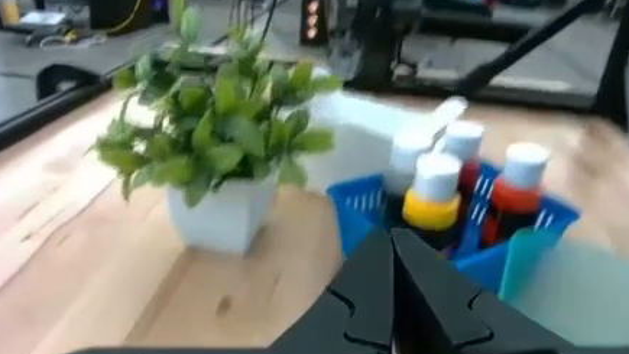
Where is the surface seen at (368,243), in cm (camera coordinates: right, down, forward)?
(1.1, 1.4, 9.7)

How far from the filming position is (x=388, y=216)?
326mm

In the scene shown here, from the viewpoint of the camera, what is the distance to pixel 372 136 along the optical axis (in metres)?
0.37

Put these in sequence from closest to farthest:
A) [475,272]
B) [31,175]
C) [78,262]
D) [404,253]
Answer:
1. [404,253]
2. [475,272]
3. [78,262]
4. [31,175]

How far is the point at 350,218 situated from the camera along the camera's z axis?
313mm

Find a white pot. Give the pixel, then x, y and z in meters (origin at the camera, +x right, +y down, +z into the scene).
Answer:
[223, 216], at (-0.063, 0.027, 0.333)

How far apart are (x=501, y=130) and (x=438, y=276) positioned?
58.7 cm

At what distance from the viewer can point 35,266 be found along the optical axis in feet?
1.10

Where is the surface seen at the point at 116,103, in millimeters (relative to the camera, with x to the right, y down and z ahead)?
(-251, -95, 613)

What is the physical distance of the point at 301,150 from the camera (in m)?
0.29

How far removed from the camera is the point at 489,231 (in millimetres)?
339

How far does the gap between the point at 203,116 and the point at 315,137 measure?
69mm

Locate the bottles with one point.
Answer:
[466, 181]

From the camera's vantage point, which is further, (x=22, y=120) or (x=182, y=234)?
(x=22, y=120)

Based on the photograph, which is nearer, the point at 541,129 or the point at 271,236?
the point at 271,236

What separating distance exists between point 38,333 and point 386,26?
1.888 ft

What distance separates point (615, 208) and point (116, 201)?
46.8 centimetres

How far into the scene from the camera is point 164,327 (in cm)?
29.1

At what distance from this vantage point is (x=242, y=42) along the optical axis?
0.30m
